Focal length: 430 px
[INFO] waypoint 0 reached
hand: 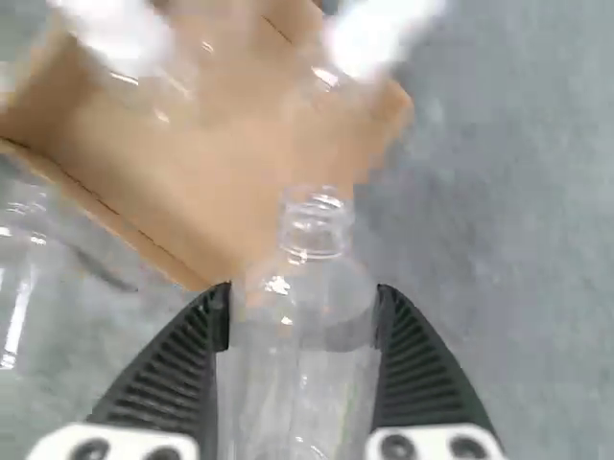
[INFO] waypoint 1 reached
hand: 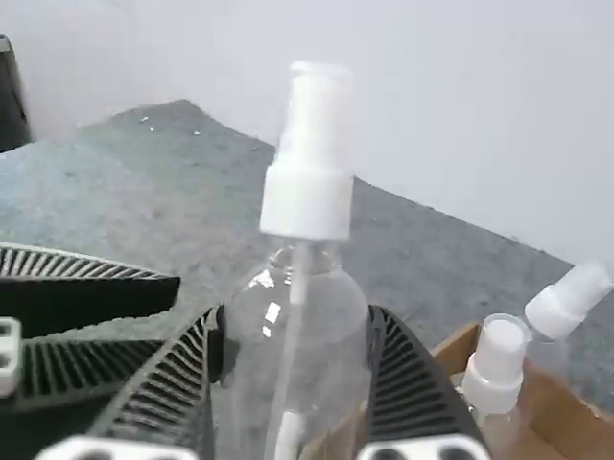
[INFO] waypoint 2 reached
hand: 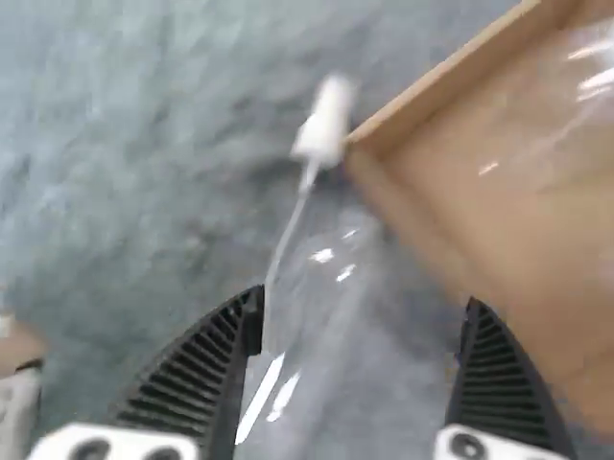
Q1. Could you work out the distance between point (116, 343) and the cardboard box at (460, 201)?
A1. 20.1 cm

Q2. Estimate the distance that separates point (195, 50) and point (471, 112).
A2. 16.7 cm

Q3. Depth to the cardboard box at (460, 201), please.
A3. 24.2 cm

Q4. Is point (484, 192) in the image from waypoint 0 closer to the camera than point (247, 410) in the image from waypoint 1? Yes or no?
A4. No

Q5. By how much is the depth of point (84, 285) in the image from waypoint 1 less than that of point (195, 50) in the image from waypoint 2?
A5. 11.2 cm

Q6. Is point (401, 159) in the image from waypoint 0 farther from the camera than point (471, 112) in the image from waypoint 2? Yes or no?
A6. Yes

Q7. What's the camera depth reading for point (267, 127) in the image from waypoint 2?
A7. 24.8 cm

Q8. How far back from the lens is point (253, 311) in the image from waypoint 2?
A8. 11.9 cm

